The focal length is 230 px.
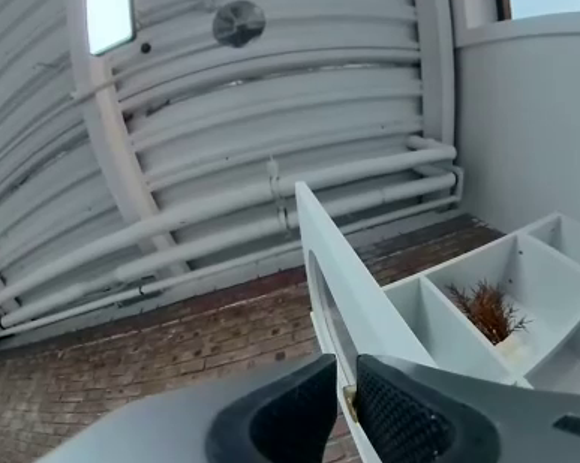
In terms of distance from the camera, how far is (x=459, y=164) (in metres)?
1.19

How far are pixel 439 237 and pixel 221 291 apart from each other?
1243 millimetres

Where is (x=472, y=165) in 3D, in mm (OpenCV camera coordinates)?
(1095, -433, 1080)

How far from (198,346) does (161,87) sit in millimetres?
1275

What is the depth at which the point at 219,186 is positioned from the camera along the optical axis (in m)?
1.38

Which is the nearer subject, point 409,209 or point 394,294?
point 394,294

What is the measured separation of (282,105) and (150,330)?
1.36 metres

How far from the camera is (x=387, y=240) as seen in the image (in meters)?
1.21

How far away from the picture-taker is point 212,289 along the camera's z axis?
122.9cm

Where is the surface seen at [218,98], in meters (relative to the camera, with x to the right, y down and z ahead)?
(-0.411, -0.712, 1.157)

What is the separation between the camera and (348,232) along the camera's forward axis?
115.2 centimetres

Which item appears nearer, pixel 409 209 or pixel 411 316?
pixel 411 316

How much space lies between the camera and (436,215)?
4.273 feet

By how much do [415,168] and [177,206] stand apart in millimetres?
1564

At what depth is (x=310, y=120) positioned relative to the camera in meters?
1.26

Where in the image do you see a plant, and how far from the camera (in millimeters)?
(492, 309), 378 millimeters

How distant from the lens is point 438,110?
1107 mm

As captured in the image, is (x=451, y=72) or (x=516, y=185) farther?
(x=451, y=72)
